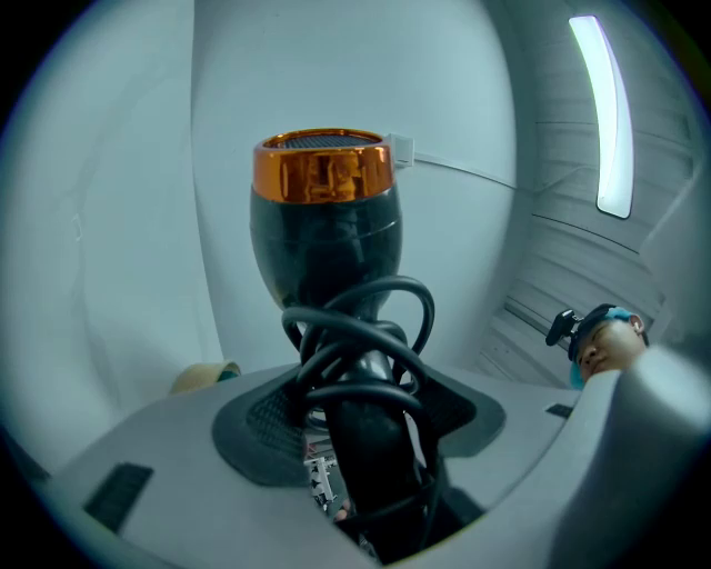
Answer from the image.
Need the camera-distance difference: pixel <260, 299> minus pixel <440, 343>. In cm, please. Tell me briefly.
About -52.6 cm.
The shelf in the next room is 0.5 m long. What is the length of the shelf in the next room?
0.5 m
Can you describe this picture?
A black device with a shiny orange band and a cable around it stands in front of pale walls, while a person wearing headgear is partly visible at the right.
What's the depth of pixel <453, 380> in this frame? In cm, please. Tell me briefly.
Close to 7.2 cm.
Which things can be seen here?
hair dryer, cord, person, ceiling light, wall
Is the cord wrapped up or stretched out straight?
wrapped up in loops
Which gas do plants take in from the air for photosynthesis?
carbon dioxide
